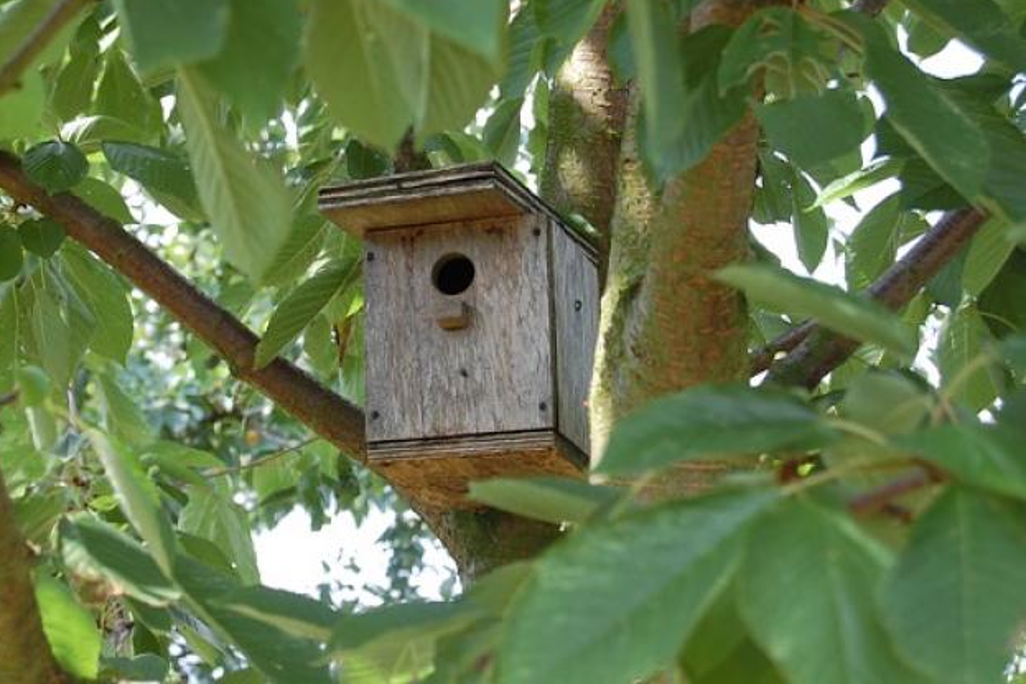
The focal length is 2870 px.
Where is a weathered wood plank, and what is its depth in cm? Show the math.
Location: (573, 333)
Endpoints: (568, 234), (577, 447)
Size in the image = √((577 − 568)² + (447 − 234)²) = 213 px
Actual size ≈ 17.0 cm
Depth = focal length × actual size ÷ size in the image = 2870 × 17.0 ÷ 213 = 229.1 cm
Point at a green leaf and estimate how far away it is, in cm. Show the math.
Location: (623, 590)
Endpoints: (501, 673), (774, 495)
Size in the image = √((774 − 501)² + (673 − 495)²) = 326 px
Actual size ≈ 14.3 cm
Depth = focal length × actual size ÷ size in the image = 2870 × 14.3 ÷ 326 = 125.9 cm
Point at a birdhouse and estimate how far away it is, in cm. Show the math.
Location: (470, 328)
Endpoints: (440, 170), (499, 473)
Size in the image = √((499 − 440)² + (473 − 170)²) = 309 px
Actual size ≈ 24.4 cm
Depth = focal length × actual size ÷ size in the image = 2870 × 24.4 ÷ 309 = 226.6 cm
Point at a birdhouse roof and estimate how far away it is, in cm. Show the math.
Location: (430, 200)
Endpoints: (318, 203), (552, 210)
Size in the image = √((552 − 318)² + (210 − 203)²) = 234 px
Actual size ≈ 18.3 cm
Depth = focal length × actual size ÷ size in the image = 2870 × 18.3 ÷ 234 = 224.4 cm
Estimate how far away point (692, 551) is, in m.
1.257
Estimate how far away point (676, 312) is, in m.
1.839
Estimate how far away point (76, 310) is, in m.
2.178
